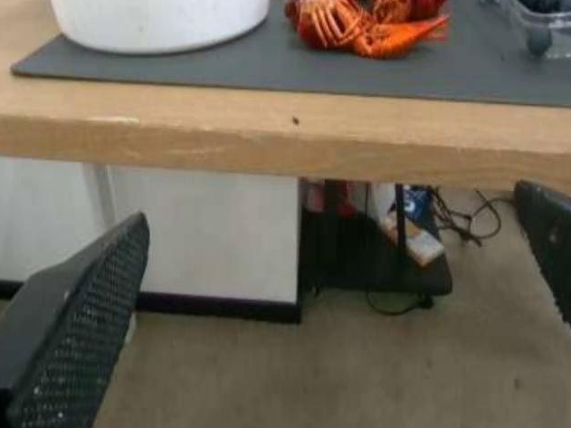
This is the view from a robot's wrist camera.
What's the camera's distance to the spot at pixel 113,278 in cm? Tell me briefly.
Depth: 9.8 cm.

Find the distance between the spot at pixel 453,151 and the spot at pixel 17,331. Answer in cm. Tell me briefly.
It's about 24.0 cm.

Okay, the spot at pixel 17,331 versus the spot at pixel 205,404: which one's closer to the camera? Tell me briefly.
Looks like the spot at pixel 17,331.

